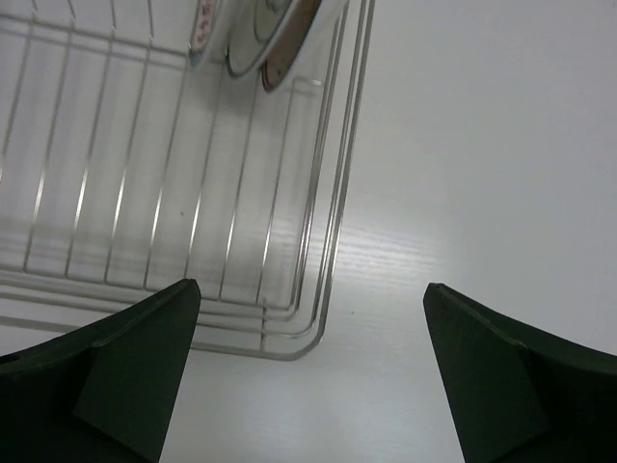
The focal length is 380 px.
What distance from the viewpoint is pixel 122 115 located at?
1.060 ft

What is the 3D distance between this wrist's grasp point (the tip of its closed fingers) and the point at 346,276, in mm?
195

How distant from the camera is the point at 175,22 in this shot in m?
0.332

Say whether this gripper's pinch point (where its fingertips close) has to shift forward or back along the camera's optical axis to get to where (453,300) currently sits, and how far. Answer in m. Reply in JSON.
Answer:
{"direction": "back", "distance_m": 0.030}

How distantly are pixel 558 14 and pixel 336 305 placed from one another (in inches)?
14.54

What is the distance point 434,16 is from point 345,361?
33.7 centimetres

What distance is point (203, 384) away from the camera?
0.320 meters

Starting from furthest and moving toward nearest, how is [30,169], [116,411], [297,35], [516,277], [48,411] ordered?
[516,277] → [30,169] → [297,35] → [116,411] → [48,411]

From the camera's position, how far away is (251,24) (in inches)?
10.97

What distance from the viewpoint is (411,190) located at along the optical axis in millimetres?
351

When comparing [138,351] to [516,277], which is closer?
[138,351]

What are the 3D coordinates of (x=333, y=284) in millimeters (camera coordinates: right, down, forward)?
(16, 43, 339)

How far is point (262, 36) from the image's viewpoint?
0.245 meters

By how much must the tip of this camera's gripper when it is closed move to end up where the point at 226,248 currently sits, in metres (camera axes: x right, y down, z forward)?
(-0.075, -0.011, 0.179)

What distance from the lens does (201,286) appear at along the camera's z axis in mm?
324

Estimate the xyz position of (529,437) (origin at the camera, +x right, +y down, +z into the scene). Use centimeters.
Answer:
(4.4, 4.1, 7.6)

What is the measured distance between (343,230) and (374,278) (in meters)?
0.052

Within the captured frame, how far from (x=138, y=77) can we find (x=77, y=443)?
0.327 m

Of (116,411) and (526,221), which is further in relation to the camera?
(526,221)

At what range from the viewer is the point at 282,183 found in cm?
33.7

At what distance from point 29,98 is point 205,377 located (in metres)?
0.277

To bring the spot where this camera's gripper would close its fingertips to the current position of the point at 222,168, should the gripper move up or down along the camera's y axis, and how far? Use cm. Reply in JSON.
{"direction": "up", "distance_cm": 8.1}

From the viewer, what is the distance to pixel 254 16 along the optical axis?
0.901 ft

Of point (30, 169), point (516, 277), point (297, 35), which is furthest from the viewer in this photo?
point (516, 277)

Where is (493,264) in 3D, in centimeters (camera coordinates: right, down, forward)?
(16.9, 2.7, 35.8)

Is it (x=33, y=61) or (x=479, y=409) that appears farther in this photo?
(x=33, y=61)

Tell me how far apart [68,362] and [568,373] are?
9.1cm
